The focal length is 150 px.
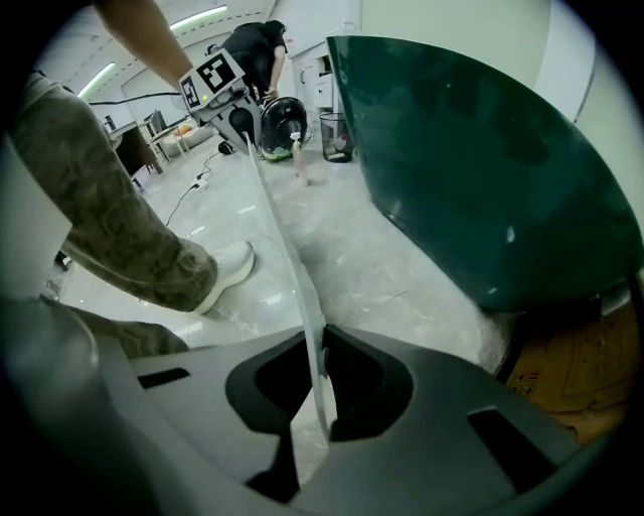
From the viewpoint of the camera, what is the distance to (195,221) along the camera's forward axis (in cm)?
64.7

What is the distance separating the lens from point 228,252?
501mm

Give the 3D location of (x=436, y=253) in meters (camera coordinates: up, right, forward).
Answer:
(0.002, 0.380, 0.450)

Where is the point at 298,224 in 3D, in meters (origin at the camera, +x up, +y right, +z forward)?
(0.119, -0.105, 0.597)

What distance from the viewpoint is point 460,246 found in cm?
34.8

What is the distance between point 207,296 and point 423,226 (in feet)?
2.420

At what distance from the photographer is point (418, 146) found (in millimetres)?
300

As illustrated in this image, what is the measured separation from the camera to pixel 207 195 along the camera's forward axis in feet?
2.487

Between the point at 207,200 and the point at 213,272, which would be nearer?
the point at 213,272

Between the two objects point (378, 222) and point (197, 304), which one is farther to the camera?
point (378, 222)

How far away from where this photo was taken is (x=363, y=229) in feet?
1.886

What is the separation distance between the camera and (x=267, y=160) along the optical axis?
92.0cm

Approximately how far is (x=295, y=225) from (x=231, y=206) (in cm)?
38.3

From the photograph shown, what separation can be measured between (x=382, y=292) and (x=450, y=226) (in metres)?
0.277

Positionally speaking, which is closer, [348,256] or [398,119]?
[398,119]

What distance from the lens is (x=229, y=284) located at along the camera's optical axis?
46.2cm

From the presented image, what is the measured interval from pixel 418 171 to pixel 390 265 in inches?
11.86
